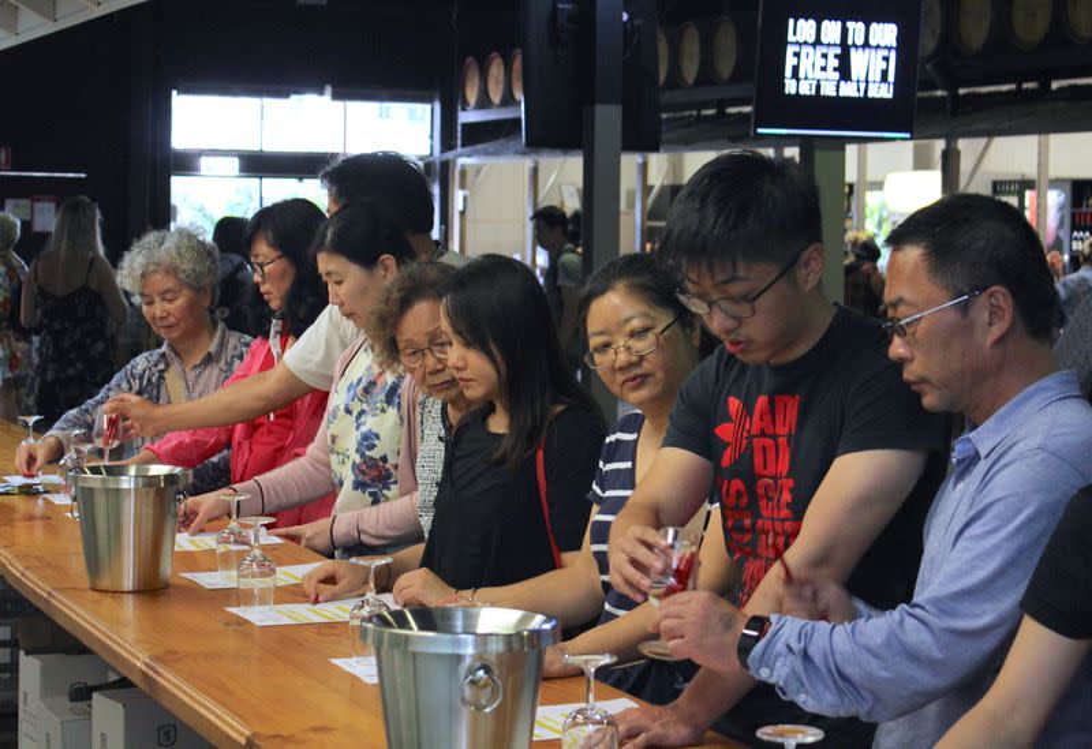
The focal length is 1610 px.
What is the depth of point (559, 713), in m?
2.469
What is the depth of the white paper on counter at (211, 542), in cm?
437.5
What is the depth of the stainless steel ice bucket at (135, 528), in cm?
352.9
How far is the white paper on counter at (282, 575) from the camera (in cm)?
379.1
